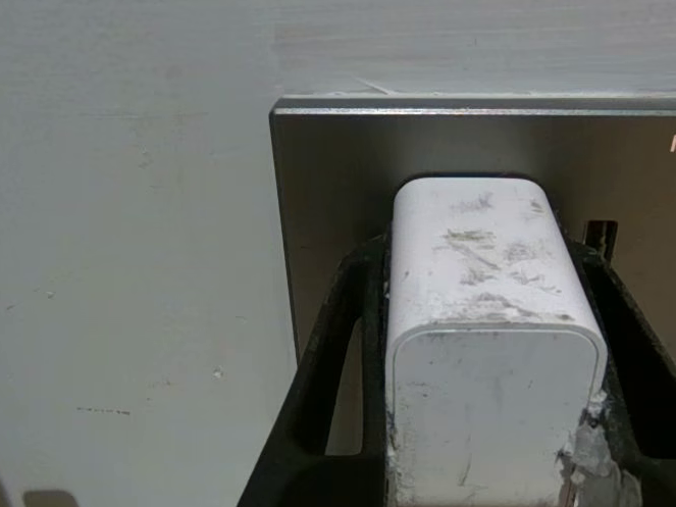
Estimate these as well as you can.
depth margin the surface at <253, 345> over the surface at <64, 71> ... 2.8 cm
the surface at <24, 212> distance from the surface at <253, 345> ... 5.3 cm
depth margin the surface at <218, 193> over the white adapter at <491, 336> ... 5.0 cm
depth offset the surface at <24, 212> relative to the surface at <421, 483> ... 4.3 cm
the surface at <591, 320>-the surface at <474, 101> closer to camera ... the surface at <591, 320>
the white adapter at <491, 336> ↔ the surface at <421, 483> distance ... 2.8 cm
